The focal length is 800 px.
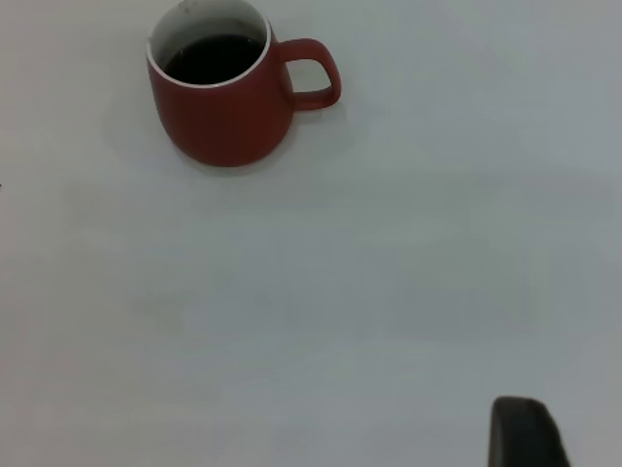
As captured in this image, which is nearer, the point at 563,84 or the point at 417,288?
the point at 417,288

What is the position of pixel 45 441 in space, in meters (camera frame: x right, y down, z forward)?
(-0.153, 0.120, 0.474)

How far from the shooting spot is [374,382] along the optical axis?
479 mm

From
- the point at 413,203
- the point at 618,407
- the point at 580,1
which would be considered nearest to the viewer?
the point at 618,407

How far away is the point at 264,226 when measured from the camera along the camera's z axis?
536mm

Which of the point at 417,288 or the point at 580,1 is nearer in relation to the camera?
the point at 417,288

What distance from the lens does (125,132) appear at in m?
0.579

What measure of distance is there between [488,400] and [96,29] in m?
0.403

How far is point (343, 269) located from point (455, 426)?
122 mm

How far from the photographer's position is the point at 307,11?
2.057 ft

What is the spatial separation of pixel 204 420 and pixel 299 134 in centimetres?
21.2

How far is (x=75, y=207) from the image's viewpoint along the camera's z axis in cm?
55.1

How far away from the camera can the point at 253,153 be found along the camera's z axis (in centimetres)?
54.7

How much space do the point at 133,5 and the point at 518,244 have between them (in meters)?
0.352

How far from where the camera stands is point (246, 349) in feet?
1.620

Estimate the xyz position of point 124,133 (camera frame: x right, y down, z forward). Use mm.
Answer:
(-133, -71, 578)

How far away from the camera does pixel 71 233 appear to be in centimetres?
54.1

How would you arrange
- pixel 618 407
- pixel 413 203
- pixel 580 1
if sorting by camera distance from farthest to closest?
1. pixel 580 1
2. pixel 413 203
3. pixel 618 407

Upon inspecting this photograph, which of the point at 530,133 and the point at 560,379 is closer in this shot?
the point at 560,379

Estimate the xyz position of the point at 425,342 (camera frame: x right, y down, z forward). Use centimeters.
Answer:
(7.0, 6.7, 48.9)

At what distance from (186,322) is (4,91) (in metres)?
0.237

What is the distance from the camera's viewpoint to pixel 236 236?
533 millimetres

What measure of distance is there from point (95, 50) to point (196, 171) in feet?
0.457
